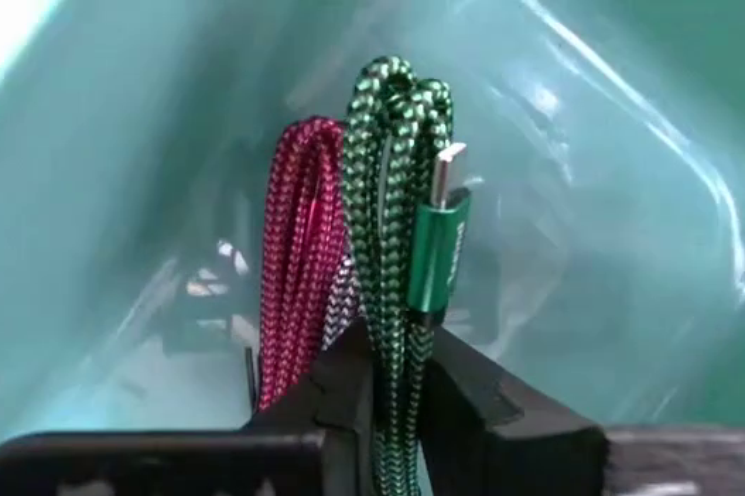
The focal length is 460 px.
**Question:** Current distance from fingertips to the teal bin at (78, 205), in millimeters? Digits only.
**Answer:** 73

